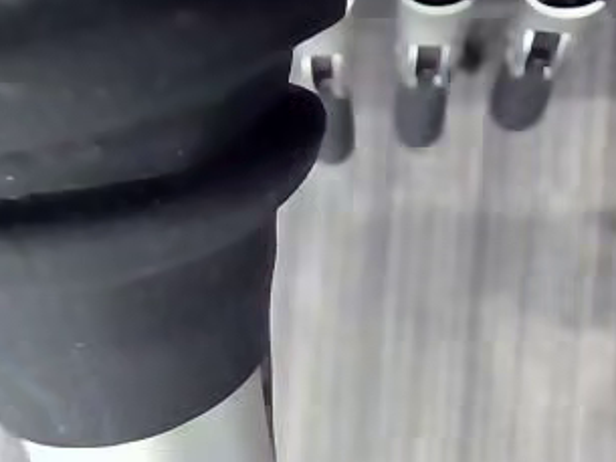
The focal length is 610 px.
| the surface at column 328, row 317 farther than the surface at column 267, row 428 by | 65.5 centimeters |
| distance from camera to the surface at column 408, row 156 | 68.5 centimeters |
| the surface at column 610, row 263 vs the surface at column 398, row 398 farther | the surface at column 398, row 398 |
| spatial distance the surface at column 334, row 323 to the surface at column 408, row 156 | 21.8 centimeters |
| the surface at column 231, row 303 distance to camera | 6.8 centimeters |
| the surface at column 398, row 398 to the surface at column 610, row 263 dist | 27.5 centimeters |
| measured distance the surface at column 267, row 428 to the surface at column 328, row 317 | 66.0 centimeters |
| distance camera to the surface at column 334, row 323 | 73.5 centimeters |
